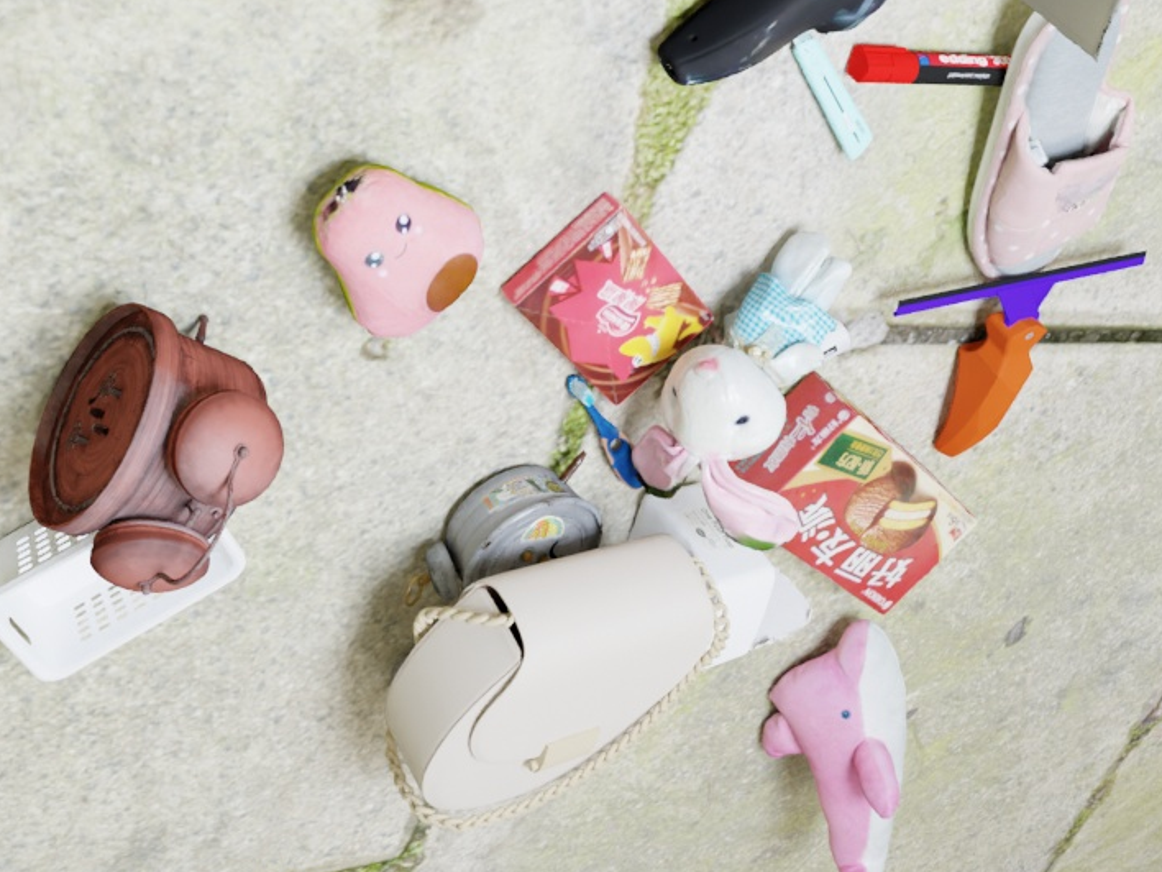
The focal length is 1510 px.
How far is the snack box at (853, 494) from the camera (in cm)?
116.1
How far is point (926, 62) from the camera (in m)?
0.961
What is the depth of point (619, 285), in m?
0.932
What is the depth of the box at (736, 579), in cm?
110.3
